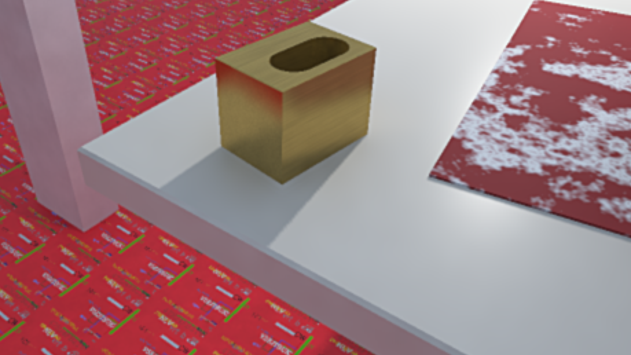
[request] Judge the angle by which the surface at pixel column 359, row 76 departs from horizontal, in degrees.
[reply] 90
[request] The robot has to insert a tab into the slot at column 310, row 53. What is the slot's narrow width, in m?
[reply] 0.024
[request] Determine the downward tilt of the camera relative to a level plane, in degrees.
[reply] 37
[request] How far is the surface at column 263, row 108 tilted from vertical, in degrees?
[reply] 0
